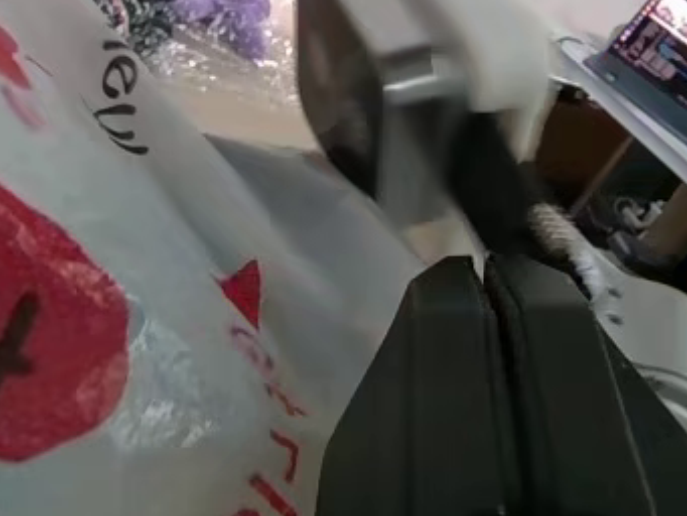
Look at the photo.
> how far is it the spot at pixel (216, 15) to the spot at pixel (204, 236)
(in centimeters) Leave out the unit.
45.7
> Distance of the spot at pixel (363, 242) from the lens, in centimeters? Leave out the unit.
13.9
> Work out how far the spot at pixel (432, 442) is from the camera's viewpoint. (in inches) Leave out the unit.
2.6
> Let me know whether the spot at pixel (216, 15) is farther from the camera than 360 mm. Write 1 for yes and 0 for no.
1
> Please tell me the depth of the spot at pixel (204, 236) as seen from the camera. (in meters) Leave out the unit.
0.126
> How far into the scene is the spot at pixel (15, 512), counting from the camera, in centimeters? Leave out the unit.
7.2
